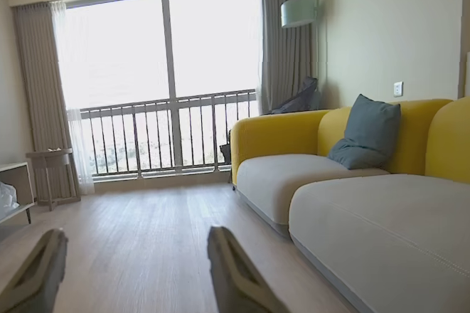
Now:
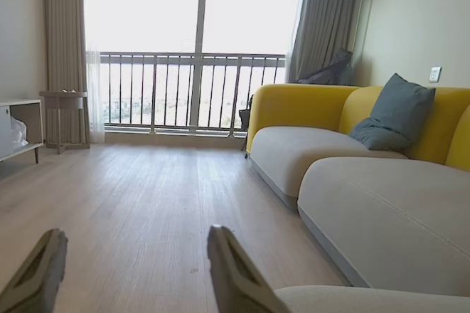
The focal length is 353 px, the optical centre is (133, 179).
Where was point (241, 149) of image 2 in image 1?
[228, 181]
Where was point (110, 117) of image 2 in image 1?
[97, 168]
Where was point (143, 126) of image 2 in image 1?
[130, 173]
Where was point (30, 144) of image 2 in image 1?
[22, 206]
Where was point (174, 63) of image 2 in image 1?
[151, 110]
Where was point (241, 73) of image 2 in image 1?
[216, 111]
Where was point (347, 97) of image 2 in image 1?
[319, 121]
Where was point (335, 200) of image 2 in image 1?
[323, 225]
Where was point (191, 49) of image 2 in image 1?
[166, 95]
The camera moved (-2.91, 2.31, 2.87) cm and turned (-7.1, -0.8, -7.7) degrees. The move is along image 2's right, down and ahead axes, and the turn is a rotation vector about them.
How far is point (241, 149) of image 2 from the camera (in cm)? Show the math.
Match in image 1: (228, 181)
Lens distortion: small
Corrected for the turn = (228, 181) rotated by (7.1, 0.8, 7.7) degrees = (236, 150)
Disparity in x = 236 - 241 = -5 px, too small to triangulate
Estimated depth ≈ 323.8 cm
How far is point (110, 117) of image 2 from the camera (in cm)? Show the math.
Match in image 1: (97, 168)
Lens distortion: small
Corrected for the turn = (97, 168) rotated by (7.1, 0.8, 7.7) degrees = (106, 120)
Disparity in x = 106 - 110 = -4 px, too small to triangulate
Estimated depth ≈ 364.4 cm
